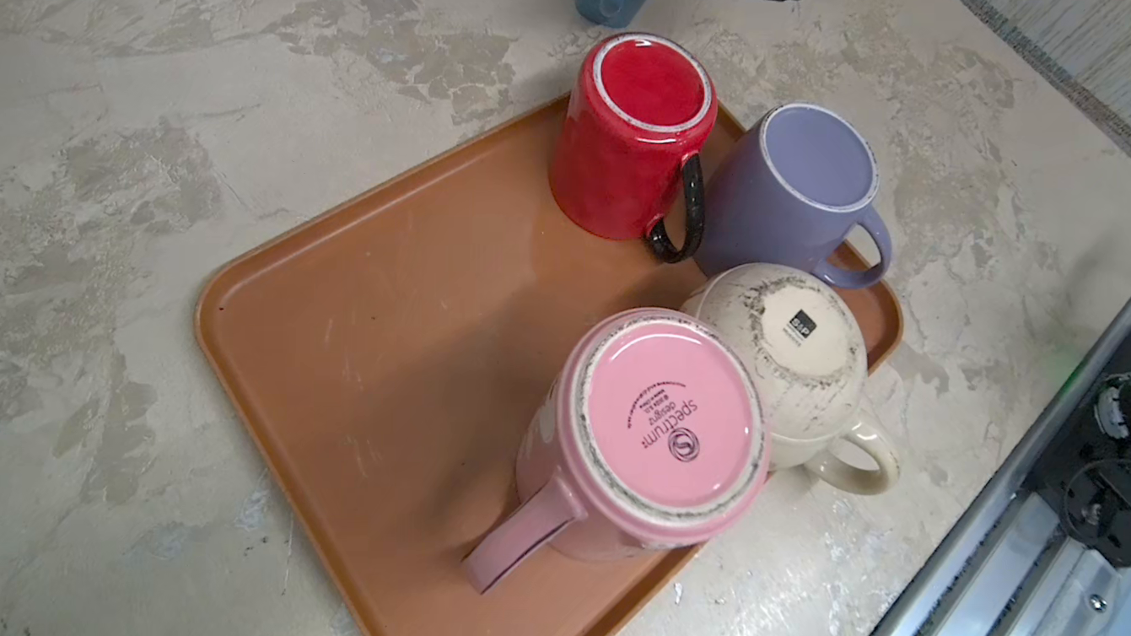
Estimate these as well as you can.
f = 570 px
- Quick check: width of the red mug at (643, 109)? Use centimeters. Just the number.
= 8.0
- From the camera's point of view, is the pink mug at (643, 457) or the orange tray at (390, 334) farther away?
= orange tray
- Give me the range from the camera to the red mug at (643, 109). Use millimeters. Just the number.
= 320
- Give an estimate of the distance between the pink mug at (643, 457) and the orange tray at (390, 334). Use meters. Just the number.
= 0.179
